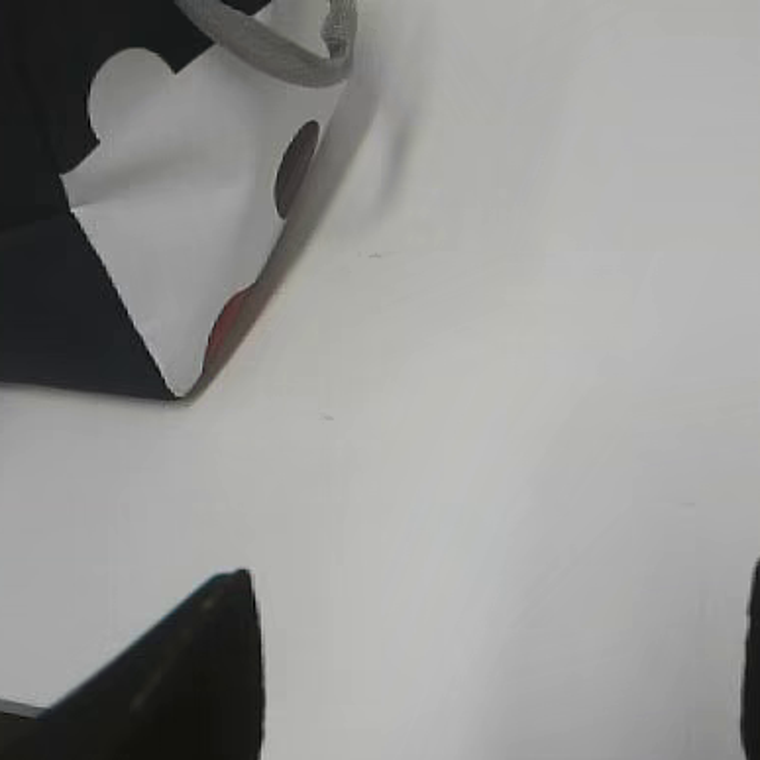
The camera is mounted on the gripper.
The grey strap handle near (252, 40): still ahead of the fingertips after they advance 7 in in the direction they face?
yep
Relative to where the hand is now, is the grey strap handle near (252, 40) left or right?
left
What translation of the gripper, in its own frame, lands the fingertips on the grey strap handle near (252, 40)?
left by 3.5 in / up by 2.3 in / forward by 12.0 in
